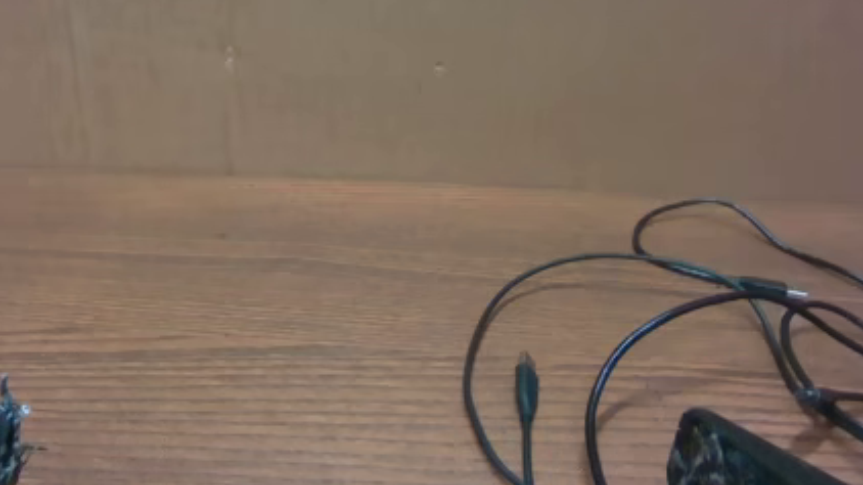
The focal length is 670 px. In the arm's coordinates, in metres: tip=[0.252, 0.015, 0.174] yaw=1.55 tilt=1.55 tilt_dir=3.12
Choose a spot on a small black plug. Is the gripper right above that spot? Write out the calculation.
Small black plug: pixel (526, 371)
Where the gripper would land: below the picture
Gap right in the picture ≈ 0.102 m
Gap up in the picture ≈ 0.227 m
Picture right, in the arm's axes = (cos(yaw), sin(yaw)) = (cos(1.55), sin(1.55)) = (0.021, 1.000)
Picture up, in the arm's axes = (-sin(yaw), cos(yaw)) = (-1.000, 0.021)
Move = gap right × picture right + gap up × picture up = 0.102 × (0.021, 1.000) + 0.227 × (-1.000, 0.021) = (-0.225, 0.107) m
Target = tip + move = (0.252, 0.015) + (-0.225, 0.107) = (0.027, 0.122) m
Length of the move = √((-0.225)² + 0.107²) = 0.249 m
Lined up (within 0.02 m)? 0.249 ≥ 0.02, so no
